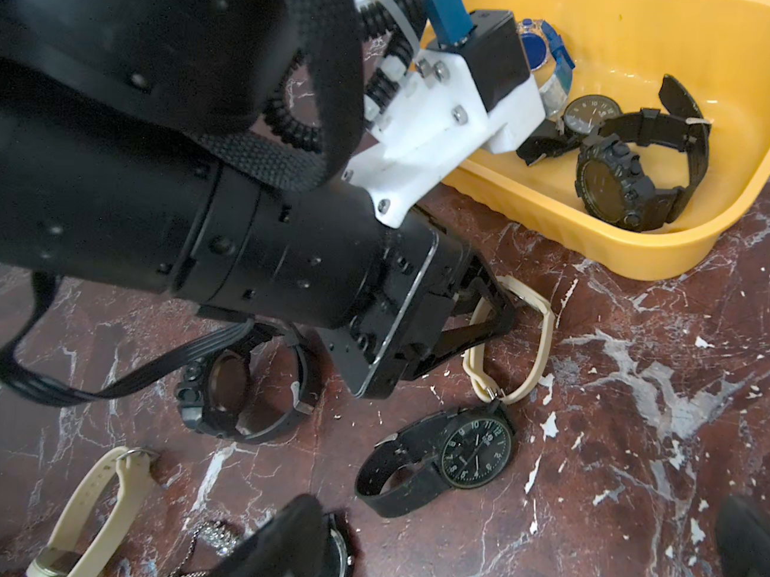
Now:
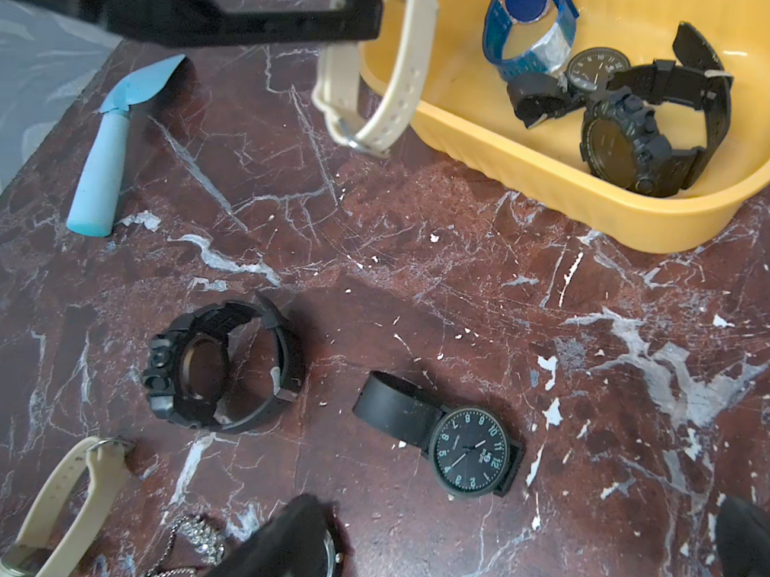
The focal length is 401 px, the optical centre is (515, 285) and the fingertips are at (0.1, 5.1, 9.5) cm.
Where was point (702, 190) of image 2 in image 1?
[684, 224]
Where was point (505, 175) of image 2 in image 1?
[508, 209]
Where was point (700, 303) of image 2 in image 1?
[683, 326]
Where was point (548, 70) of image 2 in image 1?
[547, 115]
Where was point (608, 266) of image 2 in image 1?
[600, 292]
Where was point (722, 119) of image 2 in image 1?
[702, 161]
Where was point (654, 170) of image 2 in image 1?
[640, 206]
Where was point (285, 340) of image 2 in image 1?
[304, 357]
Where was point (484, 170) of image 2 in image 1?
[488, 203]
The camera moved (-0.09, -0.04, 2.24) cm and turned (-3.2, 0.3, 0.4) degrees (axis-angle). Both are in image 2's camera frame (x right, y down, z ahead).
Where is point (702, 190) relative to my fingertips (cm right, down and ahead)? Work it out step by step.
Match in image 1: (684, 224)
Lens distortion: small
With the camera's turn undone = (684, 224) rotated by (3.2, -0.3, -0.4) degrees = (683, 200)
Parallax in x = 683 - 702 = -19 px
Pixels from centre = 683 - 515 = 168 px
Depth = (focal length * move right - pixels from centre * move ahead) / parallax = (401 * (-0.09) - 168 * 2.24) / (-19) = (-36.09 - 376.32) / (-19) = -412.41 / (-19) = 21.7 cm
Right of the camera ≈ 10.1 cm
Down from the camera ≈ -4.8 cm
From the fingertips = (right, down, depth) - fingertips = (10.1, -4.8, 21.7) - (0.1, 5.1, 9.5) = (10.0, -9.9, 12.2) cm
Between the fingers? no
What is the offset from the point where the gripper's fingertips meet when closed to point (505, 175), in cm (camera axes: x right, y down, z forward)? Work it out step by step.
Match in image 1: (508, 209)
Lens distortion: small, but non-square pixels can throw off triangulation
Depth by eye ≈ 22.8 cm
Right of the camera ≈ -0.6 cm
Down from the camera ≈ -5.8 cm
From the fingertips = (right, down, depth) - fingertips = (-0.6, -5.8, 22.8) - (0.1, 5.1, 9.5) = (-0.7, -10.9, 13.3) cm
Between the fingers? no
